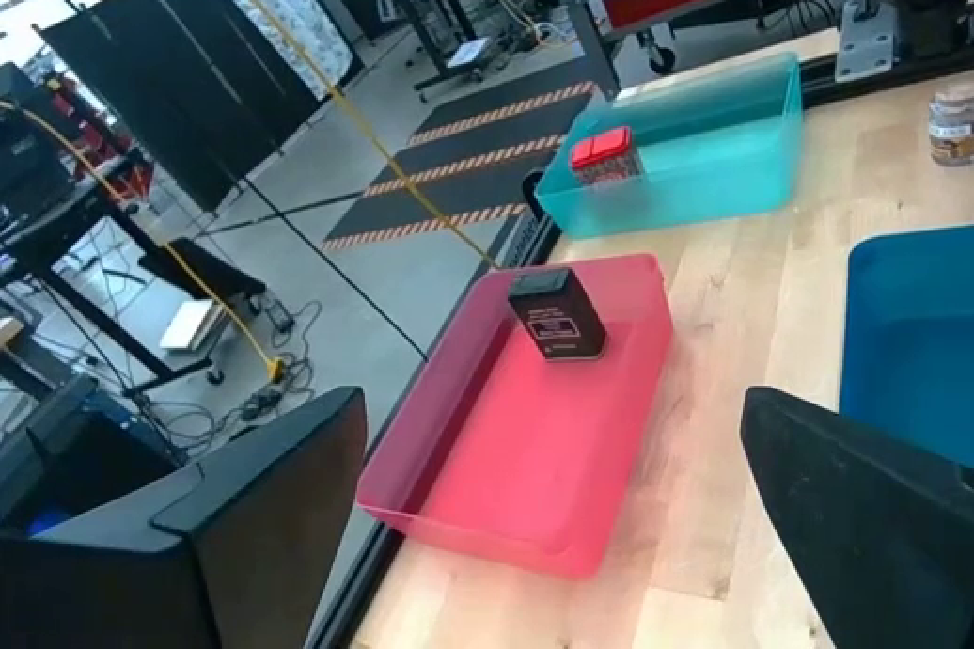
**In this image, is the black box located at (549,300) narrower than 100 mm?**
yep

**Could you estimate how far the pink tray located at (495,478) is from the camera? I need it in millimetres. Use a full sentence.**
Measured from the camera, the pink tray located at (495,478) is 489 mm away.

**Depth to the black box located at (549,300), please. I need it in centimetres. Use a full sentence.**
Along the camera's viewing axis, the black box located at (549,300) is 50.3 cm out.

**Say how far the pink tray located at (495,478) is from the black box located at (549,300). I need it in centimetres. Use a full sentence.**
The pink tray located at (495,478) and the black box located at (549,300) are 15.1 cm apart.

